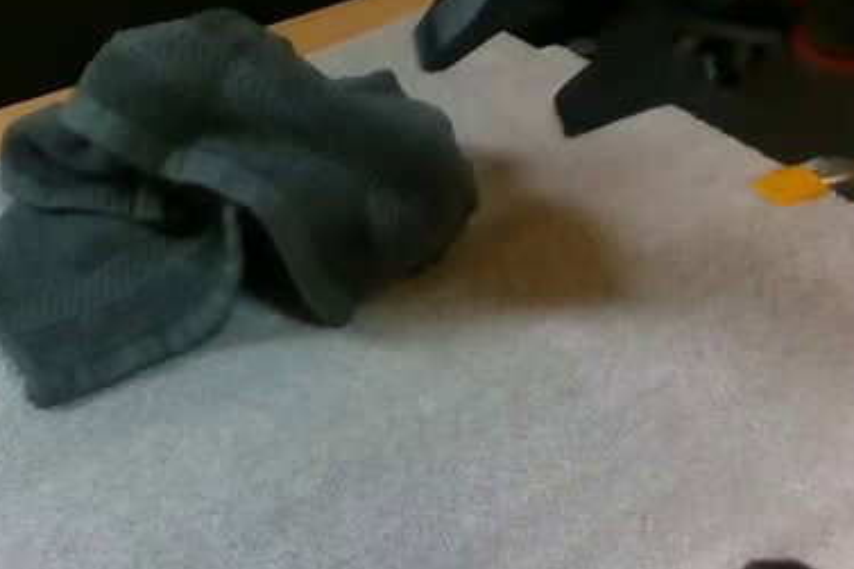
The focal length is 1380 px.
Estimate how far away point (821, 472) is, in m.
0.61
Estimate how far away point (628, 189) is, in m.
0.79
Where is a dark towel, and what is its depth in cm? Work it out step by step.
Location: (195, 132)
Edge pixels: (156, 25), (233, 300)
Apparent size = √((233 − 156)² + (300 − 25)²) = 286 px
Actual size ≈ 13.9 cm
Depth = focal length × actual size ÷ apparent size = 1380 × 13.9 ÷ 286 = 67.1 cm
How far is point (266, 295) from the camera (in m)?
0.70
